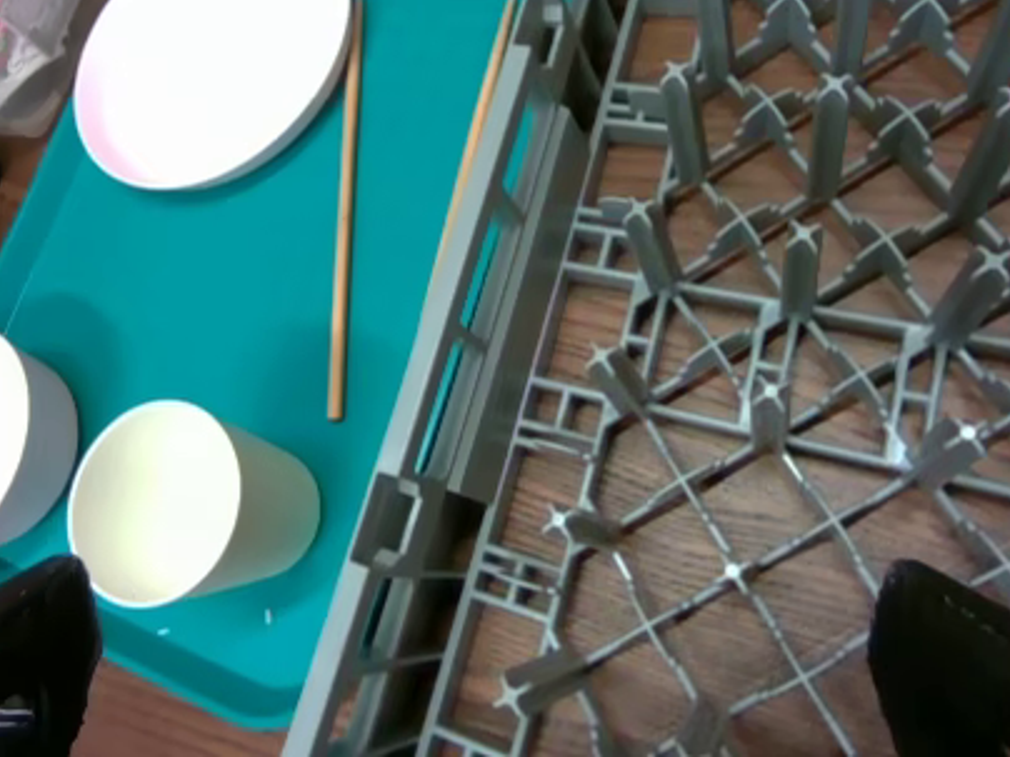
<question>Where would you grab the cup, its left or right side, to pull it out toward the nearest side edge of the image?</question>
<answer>left</answer>
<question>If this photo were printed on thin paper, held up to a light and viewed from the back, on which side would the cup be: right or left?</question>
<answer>right</answer>
